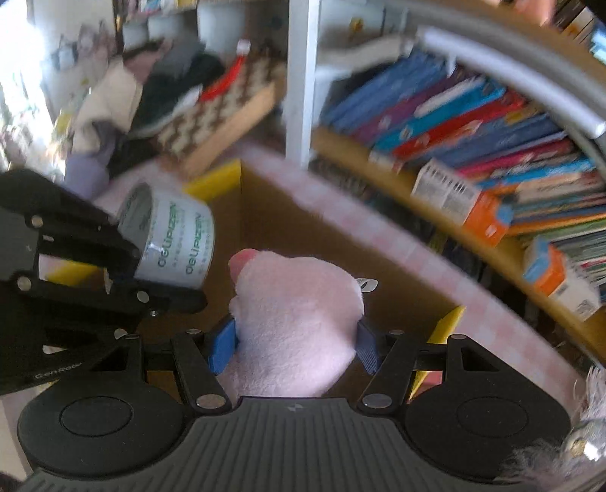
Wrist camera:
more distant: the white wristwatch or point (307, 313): white wristwatch not visible
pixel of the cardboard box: (272, 212)
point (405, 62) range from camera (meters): 0.317
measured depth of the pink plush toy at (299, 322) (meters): 0.115
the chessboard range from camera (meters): 0.428
